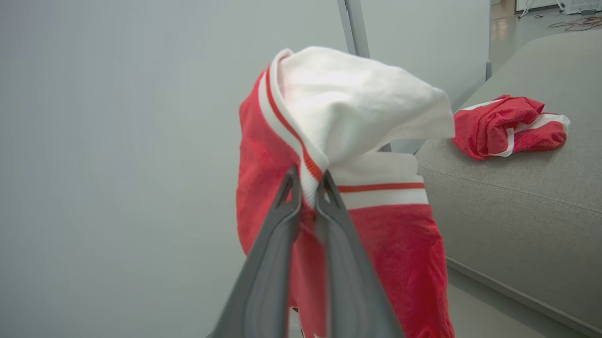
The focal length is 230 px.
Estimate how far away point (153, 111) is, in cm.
41.4
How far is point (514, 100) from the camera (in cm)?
37.8
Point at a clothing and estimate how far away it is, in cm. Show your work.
Position in the image: (504, 126)
Endpoints: (505, 94), (514, 151)
Apparent size = sqrt((514 - 505)**2 + (151 - 94)**2) = 58 px
Physical size ~ 10.3 cm
Distance from the camera = focal length * physical size / apparent size = 230 * 10.3 / 58 = 40.8 cm
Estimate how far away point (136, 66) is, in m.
0.380
